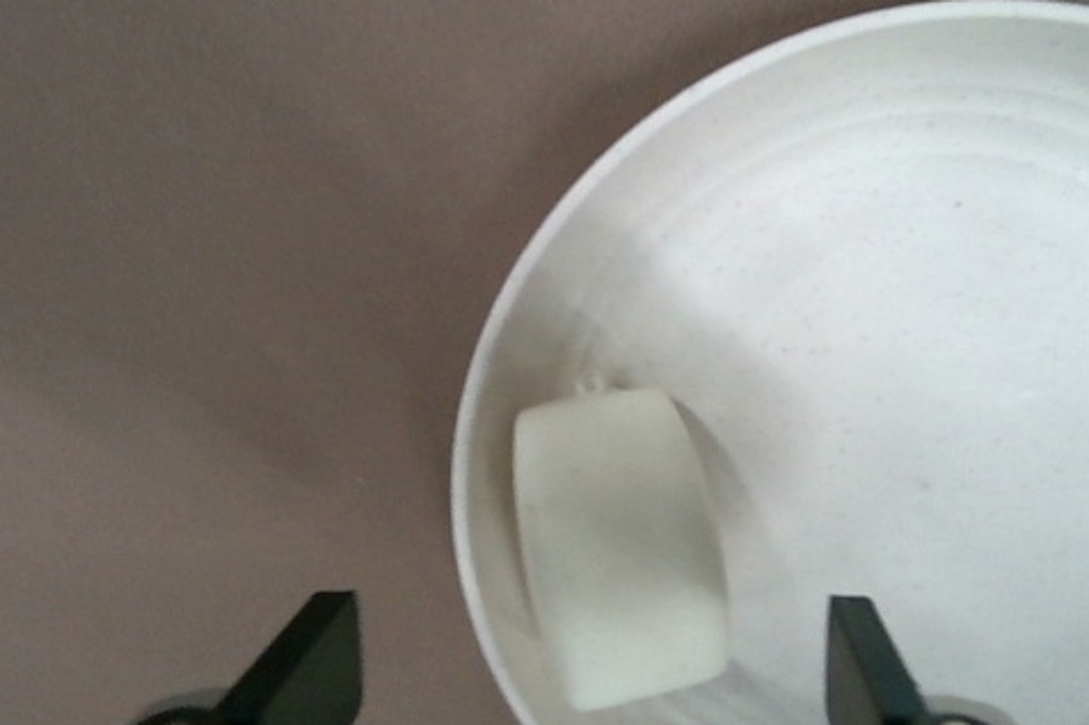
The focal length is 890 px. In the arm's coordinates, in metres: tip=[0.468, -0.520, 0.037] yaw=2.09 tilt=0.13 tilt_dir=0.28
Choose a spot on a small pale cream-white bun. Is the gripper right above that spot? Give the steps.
Small pale cream-white bun: pixel (618, 529)
Going straight down, the gripper lands at: (592, 656)
Gap right in the picture ≈ 0.005 m
Gap up in the picture ≈ 0.025 m
Picture right, in the arm's axes = (cos(yaw), sin(yaw)) = (cos(2.09), sin(2.09)) = (-0.496, 0.868)
Picture up, in the arm's axes = (-sin(yaw), cos(yaw)) = (-0.868, -0.496)
Move = gap right * picture right + gap up * picture up = 0.005 * (-0.496, 0.868) + 0.025 * (-0.868, -0.496) = (-0.024, -0.008) m
New position = tip + move = (0.468, -0.520) + (-0.024, -0.008) = (0.444, -0.528) m
Distance to move = sqrt((-0.024)^2 + (-0.008)^2) = 0.025 m
Lined up (within 0.02 m)? 0.025 >= 0.02, so no
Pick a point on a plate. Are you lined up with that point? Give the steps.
Plate: pixel (994, 287)
Going straight down, the gripper lands at: (592, 656)
Gap right in the picture ≈ 0.083 m
Gap up in the picture ≈ 0.062 m
Picture right, in the arm's axes = (cos(yaw), sin(yaw)) = (cos(2.09), sin(2.09)) = (-0.496, 0.868)
Picture up, in the arm's axes = (-sin(yaw), cos(yaw)) = (-0.868, -0.496)
Move = gap right * picture right + gap up * picture up = 0.083 * (-0.496, 0.868) + 0.062 * (-0.868, -0.496) = (-0.095, 0.041) m
New position = tip + move = (0.468, -0.520) + (-0.095, 0.041) = (0.373, -0.479) m
Distance to move = sqrt((-0.095)^2 + 0.041^2) = 0.103 m
Lined up (within 0.02 m)? 0.103 >= 0.02, so no
